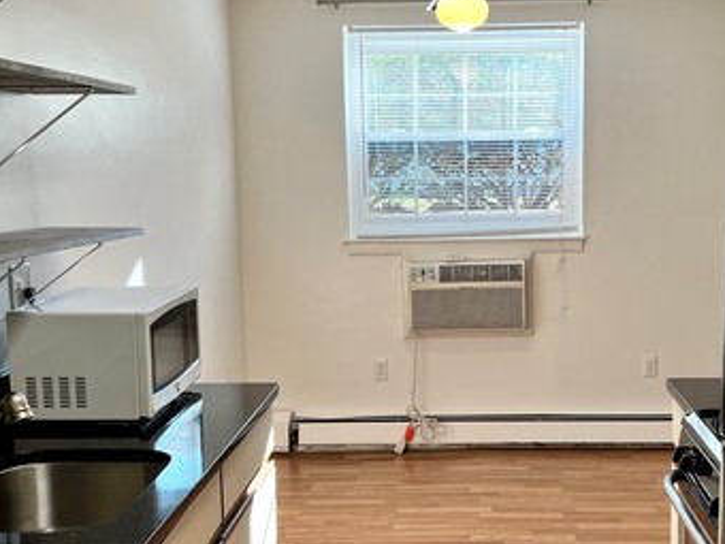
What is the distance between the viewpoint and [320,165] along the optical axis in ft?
15.8

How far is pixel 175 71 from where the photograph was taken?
3.87m

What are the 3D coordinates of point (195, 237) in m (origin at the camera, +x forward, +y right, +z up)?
(4.07, -0.72, 0.15)

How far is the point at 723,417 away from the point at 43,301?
183cm

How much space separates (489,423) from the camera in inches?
190

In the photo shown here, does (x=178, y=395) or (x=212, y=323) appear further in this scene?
(x=212, y=323)

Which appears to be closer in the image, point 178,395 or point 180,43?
point 178,395

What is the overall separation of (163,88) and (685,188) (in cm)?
264

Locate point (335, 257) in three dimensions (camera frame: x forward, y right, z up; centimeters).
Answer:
(487, -13, 8)

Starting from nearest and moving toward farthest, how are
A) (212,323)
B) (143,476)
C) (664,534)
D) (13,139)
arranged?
(143,476) < (13,139) < (664,534) < (212,323)

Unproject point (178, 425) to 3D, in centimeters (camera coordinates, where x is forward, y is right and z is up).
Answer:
(232, -45, -38)

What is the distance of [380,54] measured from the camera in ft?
15.6

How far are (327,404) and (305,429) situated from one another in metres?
0.18

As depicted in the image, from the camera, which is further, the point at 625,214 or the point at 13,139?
the point at 625,214

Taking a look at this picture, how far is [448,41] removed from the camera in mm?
4707

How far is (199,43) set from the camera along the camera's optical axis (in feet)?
13.8

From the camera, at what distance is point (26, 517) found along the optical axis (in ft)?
6.83

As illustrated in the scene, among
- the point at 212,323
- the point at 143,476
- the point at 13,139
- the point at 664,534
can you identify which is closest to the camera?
the point at 143,476

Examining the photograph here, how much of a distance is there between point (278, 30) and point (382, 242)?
120 cm

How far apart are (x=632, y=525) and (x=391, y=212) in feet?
6.64

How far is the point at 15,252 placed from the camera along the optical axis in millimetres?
1902

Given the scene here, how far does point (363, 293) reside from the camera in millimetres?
4860

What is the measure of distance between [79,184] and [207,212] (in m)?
1.39
